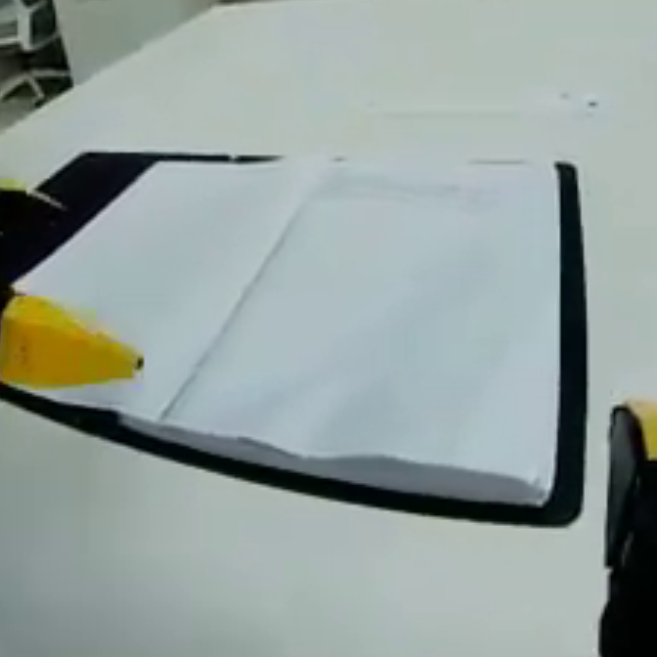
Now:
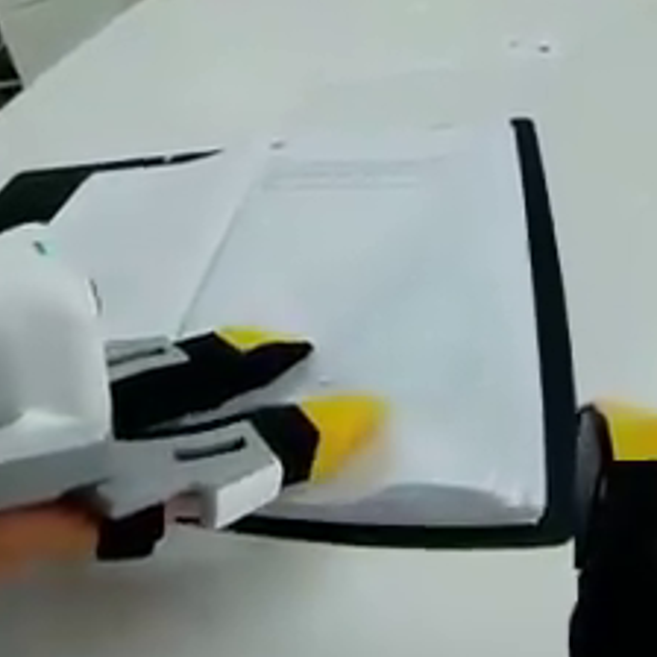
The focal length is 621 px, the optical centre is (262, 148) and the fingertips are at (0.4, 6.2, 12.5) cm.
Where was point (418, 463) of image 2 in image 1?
[440, 445]
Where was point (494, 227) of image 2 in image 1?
[530, 254]
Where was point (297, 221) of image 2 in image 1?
[350, 228]
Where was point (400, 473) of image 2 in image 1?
[422, 453]
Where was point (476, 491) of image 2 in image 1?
[490, 474]
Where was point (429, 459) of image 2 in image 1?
[451, 443]
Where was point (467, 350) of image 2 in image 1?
[496, 355]
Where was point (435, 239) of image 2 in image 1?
[476, 258]
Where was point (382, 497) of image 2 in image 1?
[404, 470]
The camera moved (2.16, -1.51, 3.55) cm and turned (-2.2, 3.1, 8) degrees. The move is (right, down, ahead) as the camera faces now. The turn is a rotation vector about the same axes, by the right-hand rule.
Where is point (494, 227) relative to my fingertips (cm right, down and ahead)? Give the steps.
Match in image 1: (530, 254)
Lens distortion: large, but it mostly cancels out here
Corrected for the turn = (530, 254) rotated by (2.2, -3.1, -8) degrees = (500, 193)
Parallax in y = 193 - 227 = -34 px
Pixels from centre = 193 - 148 = 45 px
Depth = (focal length × move down - pixels from centre × move ahead) / parallax = (621 × (-1.51) - 45 × 3.55) / (-34) = (-937.71 - 159.75) / (-34) = -1097.46 / (-34) = 32.3 cm
Right of the camera ≈ 12.8 cm
Down from the camera ≈ 4.3 cm
Offset = (right, down, depth) - fingertips = (12.8, 4.3, 32.3) - (0.4, 6.2, 12.5) = (12.4, -1.9, 19.8) cm
Would closing now pinch that exact spot? no
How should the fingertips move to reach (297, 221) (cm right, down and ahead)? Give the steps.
Match in image 1: (350, 228)
Lens distortion: small
Corrected for the turn = (350, 228) rotated by (2.2, -3.1, -8) degrees = (324, 193)
Parallax in y = 193 - 221 = -28 px
Pixels from centre = 193 - 148 = 45 px
Depth = (focal length × move down - pixels from centre × move ahead) / parallax = (621 × (-1.51) - 45 × 3.55) / (-28) = (-937.71 - 159.75) / (-28) = -1097.46 / (-28) = 39.2 cm
Right of the camera = (x - centre x) × depth / focal length = (297 - 262) × 39.2 / 621 = 2.2 cm
Down from the camera = (y - centre y) × depth / focal length = (221 - 148) × 39.2 / 621 = 4.6 cm
Offset = (right, down, depth) - fingertips = (2.2, 4.6, 39.2) - (0.4, 6.2, 12.5) = (1.8, -1.6, 26.7) cm
Would closing now pinch that exact spot? no
